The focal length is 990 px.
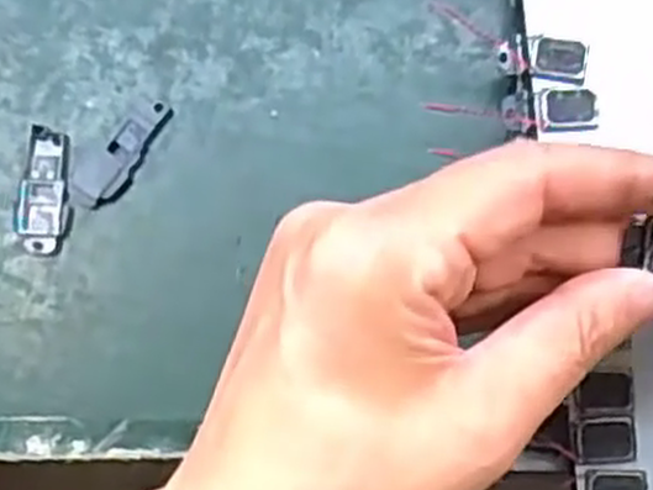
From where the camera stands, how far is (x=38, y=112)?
329mm

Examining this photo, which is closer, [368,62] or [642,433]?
[642,433]

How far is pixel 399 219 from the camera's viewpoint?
19.8cm

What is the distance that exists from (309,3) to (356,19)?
0.016 m

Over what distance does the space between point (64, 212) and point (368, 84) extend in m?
0.105

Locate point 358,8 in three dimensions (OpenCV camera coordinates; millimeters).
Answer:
(11, -76, 325)

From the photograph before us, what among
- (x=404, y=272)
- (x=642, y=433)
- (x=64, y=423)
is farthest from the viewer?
(x=64, y=423)

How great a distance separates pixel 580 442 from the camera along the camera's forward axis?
10.70 inches

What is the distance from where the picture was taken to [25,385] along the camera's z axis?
31.8 centimetres

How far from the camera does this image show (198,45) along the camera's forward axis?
329 millimetres

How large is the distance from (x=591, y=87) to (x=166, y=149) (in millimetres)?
134

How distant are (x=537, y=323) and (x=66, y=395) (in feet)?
0.546

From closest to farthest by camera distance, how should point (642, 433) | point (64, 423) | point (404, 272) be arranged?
1. point (404, 272)
2. point (642, 433)
3. point (64, 423)

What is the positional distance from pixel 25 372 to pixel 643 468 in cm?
19.1

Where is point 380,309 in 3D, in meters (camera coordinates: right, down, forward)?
(0.011, 0.013, 0.195)

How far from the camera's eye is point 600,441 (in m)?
0.271

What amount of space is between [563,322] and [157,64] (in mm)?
172

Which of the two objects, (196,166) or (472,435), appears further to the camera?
(196,166)

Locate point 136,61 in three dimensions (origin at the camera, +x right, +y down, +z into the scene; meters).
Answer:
(-0.061, -0.059, 0.329)

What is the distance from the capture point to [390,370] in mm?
197

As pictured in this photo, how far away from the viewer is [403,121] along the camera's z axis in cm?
31.9

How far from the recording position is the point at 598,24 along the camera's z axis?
0.289m

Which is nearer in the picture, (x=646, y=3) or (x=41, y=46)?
(x=646, y=3)
